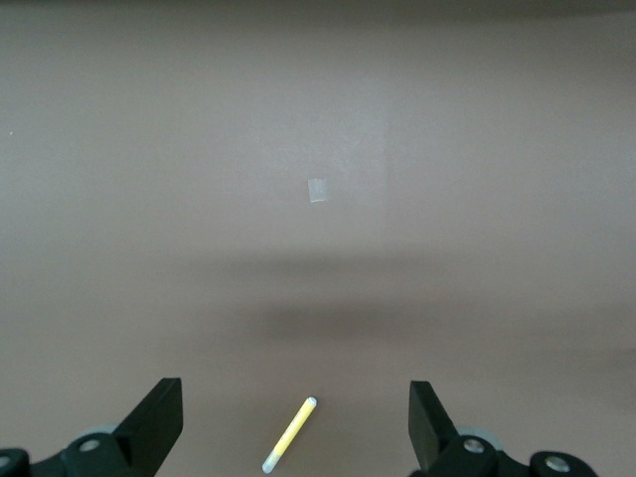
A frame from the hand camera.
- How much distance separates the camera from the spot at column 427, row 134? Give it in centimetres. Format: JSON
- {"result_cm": 50.6}
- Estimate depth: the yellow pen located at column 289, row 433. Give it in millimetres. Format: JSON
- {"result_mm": 556}
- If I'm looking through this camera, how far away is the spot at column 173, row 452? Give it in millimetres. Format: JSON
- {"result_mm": 576}
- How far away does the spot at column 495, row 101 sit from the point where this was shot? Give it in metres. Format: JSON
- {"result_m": 0.498}
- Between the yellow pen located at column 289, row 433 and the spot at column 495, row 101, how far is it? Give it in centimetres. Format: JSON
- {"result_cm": 53.9}
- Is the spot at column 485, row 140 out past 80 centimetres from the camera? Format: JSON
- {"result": false}
